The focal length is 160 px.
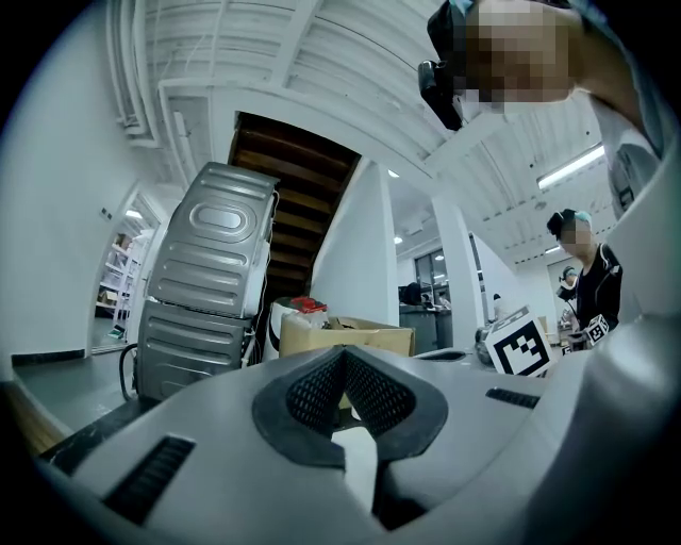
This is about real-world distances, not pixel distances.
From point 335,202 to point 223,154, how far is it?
137.4 centimetres

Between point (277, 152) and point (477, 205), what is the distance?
298.7 centimetres

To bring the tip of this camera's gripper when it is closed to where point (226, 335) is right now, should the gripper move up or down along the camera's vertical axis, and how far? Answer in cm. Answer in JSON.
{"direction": "down", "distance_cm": 24.0}

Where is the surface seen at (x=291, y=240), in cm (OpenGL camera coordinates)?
(-67.6, 39.3, -204.1)

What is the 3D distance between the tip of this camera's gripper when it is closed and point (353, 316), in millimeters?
1280

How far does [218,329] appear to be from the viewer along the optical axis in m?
0.582

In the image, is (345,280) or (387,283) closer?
(387,283)

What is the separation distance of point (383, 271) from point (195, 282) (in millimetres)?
1096

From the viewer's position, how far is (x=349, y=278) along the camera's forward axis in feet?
5.089

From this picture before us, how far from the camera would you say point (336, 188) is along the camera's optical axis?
1704 millimetres

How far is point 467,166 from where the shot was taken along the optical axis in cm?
150.5

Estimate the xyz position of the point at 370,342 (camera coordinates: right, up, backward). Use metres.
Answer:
(0.115, -0.295, -0.614)

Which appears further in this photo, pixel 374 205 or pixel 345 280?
pixel 345 280

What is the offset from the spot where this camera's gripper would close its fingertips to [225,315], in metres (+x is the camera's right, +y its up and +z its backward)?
(-0.534, -0.153, -0.503)

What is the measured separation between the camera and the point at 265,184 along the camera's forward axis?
86.3 cm

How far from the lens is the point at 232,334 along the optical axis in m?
0.607

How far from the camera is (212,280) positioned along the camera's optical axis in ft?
2.031

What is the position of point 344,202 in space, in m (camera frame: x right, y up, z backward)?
(0.025, 0.920, -2.105)

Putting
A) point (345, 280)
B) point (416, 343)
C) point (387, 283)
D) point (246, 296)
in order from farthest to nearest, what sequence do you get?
point (345, 280), point (416, 343), point (387, 283), point (246, 296)

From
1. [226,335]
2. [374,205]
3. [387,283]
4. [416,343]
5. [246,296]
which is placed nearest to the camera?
[226,335]

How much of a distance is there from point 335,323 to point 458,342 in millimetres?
1215

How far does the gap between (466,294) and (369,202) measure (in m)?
1.278

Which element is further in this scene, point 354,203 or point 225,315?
point 354,203

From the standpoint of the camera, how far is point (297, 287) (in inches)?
103.30

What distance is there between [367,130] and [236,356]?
5.945 ft

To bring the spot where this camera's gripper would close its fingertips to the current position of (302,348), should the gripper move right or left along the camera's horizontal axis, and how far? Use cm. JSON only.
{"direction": "left", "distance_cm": 15.1}

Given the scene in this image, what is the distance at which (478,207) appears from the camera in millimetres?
2111
